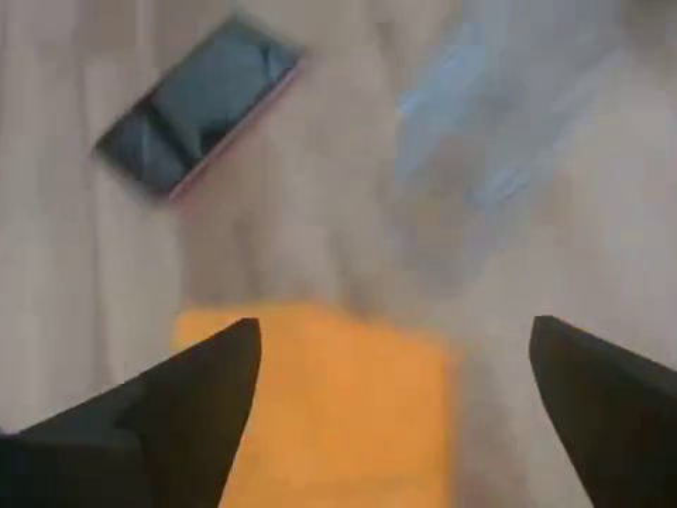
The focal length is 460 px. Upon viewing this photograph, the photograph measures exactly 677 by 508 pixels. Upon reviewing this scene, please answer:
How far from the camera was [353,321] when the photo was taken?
273mm

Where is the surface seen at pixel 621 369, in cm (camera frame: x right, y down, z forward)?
(4.8, 2.0, 7.6)

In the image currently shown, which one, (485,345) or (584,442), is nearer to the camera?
(584,442)

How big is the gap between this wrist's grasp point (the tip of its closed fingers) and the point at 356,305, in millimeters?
179

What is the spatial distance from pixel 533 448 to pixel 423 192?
17.1 centimetres

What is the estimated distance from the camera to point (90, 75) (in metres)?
0.360

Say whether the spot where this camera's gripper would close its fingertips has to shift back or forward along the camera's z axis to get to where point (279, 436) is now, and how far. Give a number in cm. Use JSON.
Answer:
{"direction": "forward", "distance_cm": 12.0}

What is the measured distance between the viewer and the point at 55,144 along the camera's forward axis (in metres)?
0.338

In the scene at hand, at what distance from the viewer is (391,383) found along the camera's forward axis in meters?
0.243

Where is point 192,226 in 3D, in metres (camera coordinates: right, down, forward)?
(-0.098, -0.018, 0.310)

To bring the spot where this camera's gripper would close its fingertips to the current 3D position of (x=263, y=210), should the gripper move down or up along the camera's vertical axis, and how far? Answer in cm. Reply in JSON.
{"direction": "up", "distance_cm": 4.8}

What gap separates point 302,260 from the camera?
0.979ft

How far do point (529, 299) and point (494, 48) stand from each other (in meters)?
0.198

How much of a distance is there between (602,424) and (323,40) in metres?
0.346

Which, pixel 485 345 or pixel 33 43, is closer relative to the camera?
pixel 485 345

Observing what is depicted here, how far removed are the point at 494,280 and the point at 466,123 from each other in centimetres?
11.7

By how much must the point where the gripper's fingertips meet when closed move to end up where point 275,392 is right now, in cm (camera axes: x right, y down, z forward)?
(-4.6, 5.3, 12.8)

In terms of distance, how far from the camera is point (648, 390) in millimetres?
68

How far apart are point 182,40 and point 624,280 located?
36.9 cm

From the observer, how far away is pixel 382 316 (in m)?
0.284

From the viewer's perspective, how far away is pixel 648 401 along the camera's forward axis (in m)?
0.068

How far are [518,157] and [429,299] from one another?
0.122 m

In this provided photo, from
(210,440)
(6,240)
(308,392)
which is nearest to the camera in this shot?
(210,440)

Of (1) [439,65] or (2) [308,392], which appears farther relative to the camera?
(1) [439,65]

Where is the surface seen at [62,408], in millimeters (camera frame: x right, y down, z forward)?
(-166, 93, 276)

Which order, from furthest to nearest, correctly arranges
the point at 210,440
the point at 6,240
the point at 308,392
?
1. the point at 6,240
2. the point at 308,392
3. the point at 210,440

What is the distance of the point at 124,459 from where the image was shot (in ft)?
0.178
